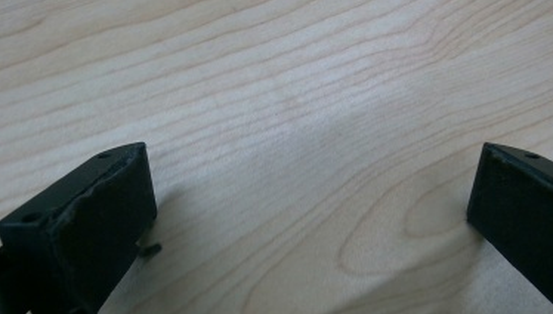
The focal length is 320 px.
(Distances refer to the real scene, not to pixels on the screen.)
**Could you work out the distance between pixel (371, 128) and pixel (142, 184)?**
2.8 in

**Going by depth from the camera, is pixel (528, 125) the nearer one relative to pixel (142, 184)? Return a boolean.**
false

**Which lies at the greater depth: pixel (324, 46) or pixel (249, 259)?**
pixel (324, 46)

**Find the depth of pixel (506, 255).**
2.9 in

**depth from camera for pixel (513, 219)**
2.7 in

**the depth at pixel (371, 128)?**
4.1 in

